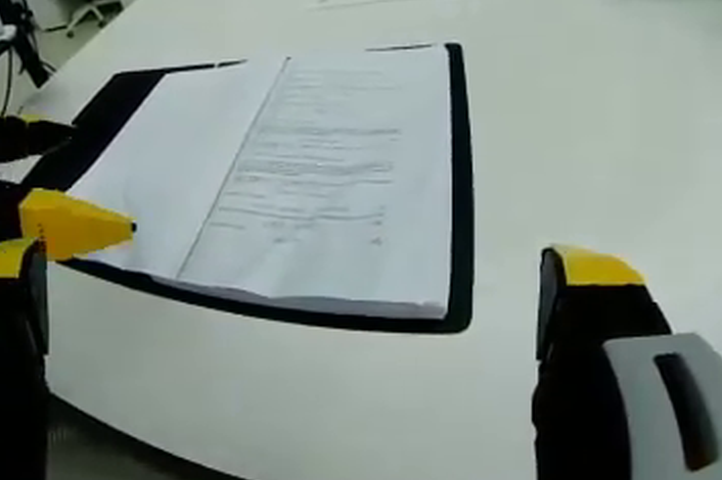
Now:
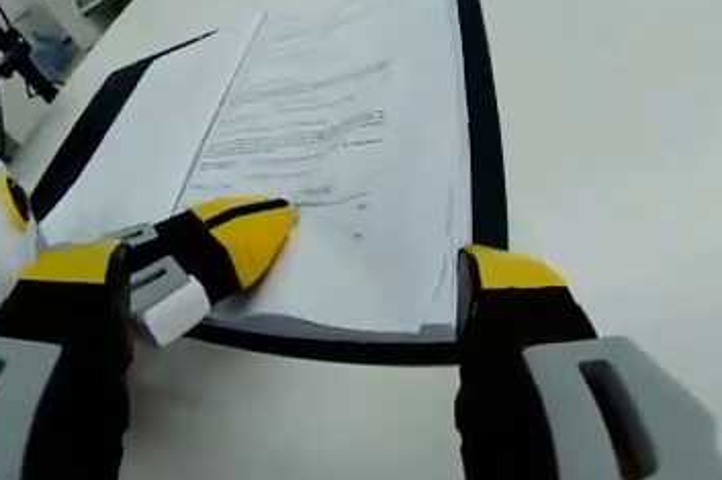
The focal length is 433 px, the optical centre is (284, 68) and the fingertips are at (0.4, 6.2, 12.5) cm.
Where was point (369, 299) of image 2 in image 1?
[388, 283]
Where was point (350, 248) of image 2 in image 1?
[370, 249]
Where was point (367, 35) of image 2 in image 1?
[378, 103]
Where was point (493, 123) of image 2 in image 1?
[470, 185]
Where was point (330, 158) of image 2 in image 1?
[350, 188]
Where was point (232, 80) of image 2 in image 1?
[259, 112]
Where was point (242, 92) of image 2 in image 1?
[269, 124]
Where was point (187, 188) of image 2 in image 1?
[223, 193]
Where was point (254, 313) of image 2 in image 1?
[288, 290]
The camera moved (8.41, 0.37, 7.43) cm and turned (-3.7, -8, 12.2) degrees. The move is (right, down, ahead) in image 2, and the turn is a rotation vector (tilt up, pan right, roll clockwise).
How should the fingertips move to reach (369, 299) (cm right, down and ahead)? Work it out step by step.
Same point in image 1: (388, 283)
Lens distortion: too large to triangulate
Depth by eye ≈ 15.5 cm
Right of the camera ≈ 3.4 cm
Down from the camera ≈ 9.4 cm
Offset = (right, down, depth) − fingertips = (3.4, 9.4, 15.5) − (0.4, 6.2, 12.5) = (3.0, 3.2, 3.0) cm
Would closing now pinch that exact spot? no
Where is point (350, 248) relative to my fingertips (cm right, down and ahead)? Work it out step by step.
Same point in image 1: (370, 249)
Lens distortion: too large to triangulate
Depth by eye ≈ 18.0 cm
Right of the camera ≈ 3.0 cm
Down from the camera ≈ 8.1 cm
Offset = (right, down, depth) − fingertips = (3.0, 8.1, 18.0) − (0.4, 6.2, 12.5) = (2.6, 1.9, 5.5) cm
Would closing now pinch that exact spot? no
